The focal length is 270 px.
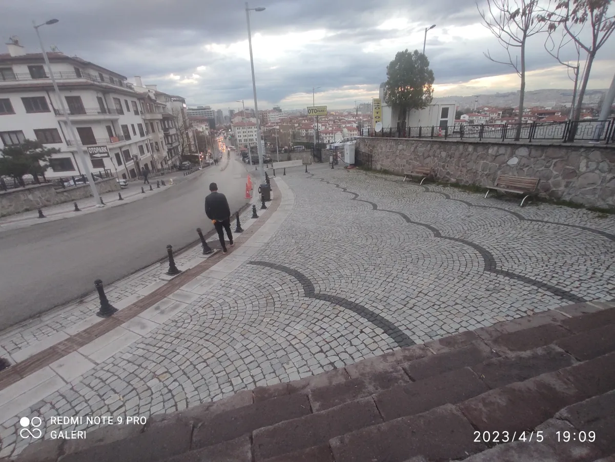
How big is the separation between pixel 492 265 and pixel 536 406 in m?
4.70

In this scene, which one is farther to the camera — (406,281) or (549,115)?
(549,115)

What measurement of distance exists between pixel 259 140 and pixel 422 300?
14.9 metres

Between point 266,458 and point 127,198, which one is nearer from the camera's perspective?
point 266,458

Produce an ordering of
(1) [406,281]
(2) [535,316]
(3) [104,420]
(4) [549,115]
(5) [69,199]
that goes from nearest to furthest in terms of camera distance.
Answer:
1. (3) [104,420]
2. (2) [535,316]
3. (1) [406,281]
4. (5) [69,199]
5. (4) [549,115]

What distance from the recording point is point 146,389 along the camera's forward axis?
12.2 feet

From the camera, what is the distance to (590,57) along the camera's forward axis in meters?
11.4

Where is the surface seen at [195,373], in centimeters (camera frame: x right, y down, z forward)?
(-162, 207, 389)

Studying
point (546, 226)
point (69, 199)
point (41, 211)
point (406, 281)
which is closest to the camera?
point (406, 281)

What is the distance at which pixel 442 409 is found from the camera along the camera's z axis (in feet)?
6.87

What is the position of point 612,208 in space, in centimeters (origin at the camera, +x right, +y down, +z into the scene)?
(964, -72, 850)

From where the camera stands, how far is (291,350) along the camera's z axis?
4195mm

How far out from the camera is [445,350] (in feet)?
11.9

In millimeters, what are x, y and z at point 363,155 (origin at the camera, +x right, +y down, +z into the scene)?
(5065, -6839, 24469)

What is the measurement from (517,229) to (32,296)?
13.1 m

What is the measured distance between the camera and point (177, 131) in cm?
6153

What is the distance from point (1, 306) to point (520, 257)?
12107 mm

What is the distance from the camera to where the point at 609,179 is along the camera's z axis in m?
8.59

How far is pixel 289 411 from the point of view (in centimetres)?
268

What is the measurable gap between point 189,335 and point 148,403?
4.34 ft

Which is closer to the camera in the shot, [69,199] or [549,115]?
[69,199]

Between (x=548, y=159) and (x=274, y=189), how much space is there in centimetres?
1439

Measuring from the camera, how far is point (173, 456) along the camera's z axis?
2.18 m
